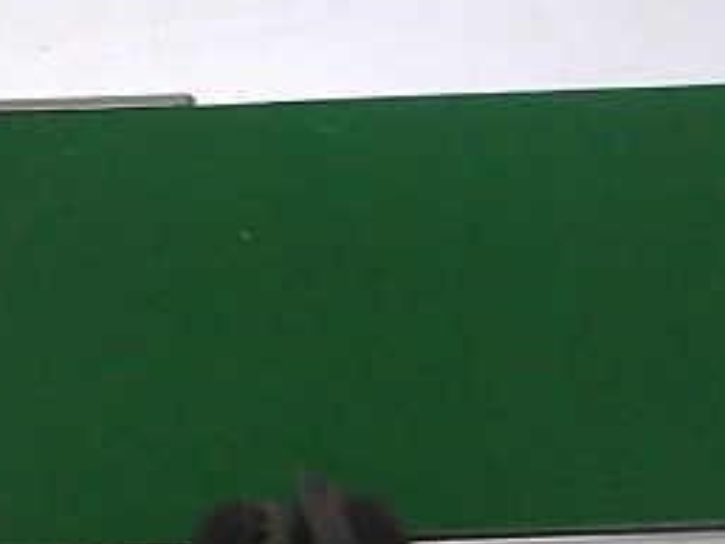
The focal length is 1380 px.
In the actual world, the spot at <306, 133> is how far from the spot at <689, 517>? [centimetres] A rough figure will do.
around 15 cm
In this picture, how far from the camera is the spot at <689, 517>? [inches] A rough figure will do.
around 12 in
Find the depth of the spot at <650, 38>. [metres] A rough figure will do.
around 0.54 m
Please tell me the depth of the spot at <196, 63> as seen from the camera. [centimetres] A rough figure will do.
around 53 cm
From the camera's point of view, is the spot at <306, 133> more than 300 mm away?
yes
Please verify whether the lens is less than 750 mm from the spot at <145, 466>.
yes
